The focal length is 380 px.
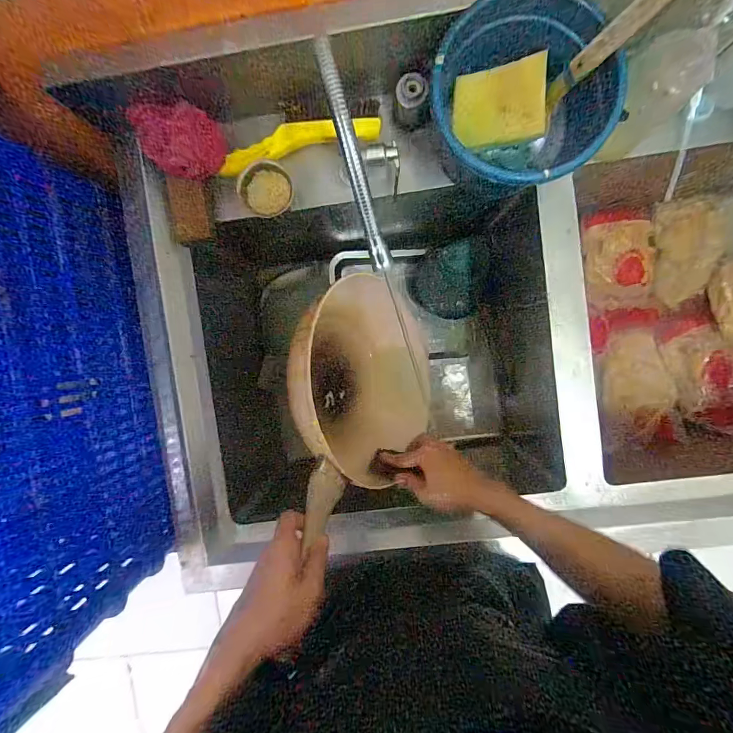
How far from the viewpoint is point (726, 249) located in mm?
734

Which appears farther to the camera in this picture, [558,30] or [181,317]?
[181,317]

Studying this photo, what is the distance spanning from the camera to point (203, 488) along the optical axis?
1.877 feet

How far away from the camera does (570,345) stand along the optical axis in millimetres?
529

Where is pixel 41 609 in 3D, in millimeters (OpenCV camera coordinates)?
(-334, 250, 391)

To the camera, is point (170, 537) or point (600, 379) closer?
point (170, 537)

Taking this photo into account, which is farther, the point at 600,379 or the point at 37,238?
the point at 600,379

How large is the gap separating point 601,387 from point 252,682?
76.9 cm

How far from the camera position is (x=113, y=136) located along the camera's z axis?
1.635ft

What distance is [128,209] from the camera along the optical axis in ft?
1.773

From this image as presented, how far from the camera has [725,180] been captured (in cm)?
68.9

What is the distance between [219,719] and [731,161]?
104.5 centimetres

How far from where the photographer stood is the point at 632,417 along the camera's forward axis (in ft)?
2.470

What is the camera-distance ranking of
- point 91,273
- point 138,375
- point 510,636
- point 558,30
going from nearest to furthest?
point 510,636, point 558,30, point 91,273, point 138,375

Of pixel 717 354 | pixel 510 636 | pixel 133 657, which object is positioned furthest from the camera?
pixel 133 657

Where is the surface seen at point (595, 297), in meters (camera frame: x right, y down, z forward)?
(0.445, -0.134, 0.739)

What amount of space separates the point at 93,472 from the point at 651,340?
963 millimetres

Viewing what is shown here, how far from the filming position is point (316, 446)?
448mm

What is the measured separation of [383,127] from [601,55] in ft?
0.841

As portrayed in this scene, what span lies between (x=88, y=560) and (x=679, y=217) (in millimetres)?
1090

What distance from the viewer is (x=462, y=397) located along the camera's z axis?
2.763 ft

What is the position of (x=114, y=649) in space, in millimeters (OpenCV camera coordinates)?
(-1088, 1221, 1642)

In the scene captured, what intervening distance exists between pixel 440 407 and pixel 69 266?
0.688 metres
